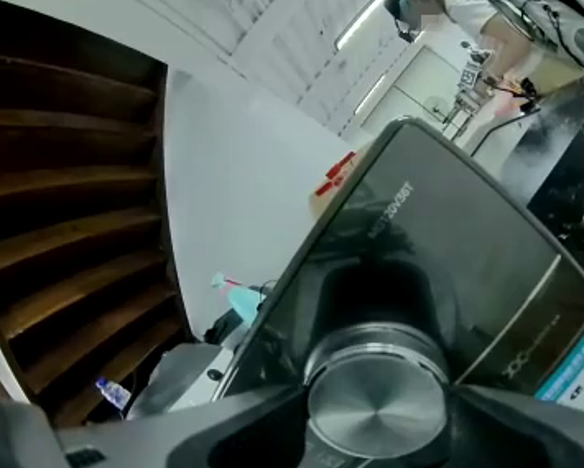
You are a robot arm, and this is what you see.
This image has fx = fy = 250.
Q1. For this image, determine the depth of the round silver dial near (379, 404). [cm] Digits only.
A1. 8.0

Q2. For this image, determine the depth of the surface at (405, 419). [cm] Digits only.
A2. 8.4

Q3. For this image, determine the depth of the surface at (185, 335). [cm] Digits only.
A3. 198.2

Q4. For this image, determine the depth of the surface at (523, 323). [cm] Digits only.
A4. 7.3

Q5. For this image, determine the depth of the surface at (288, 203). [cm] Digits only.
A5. 167.8

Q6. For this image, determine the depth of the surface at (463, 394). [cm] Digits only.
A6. 6.3

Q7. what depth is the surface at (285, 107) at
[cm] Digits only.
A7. 217.5

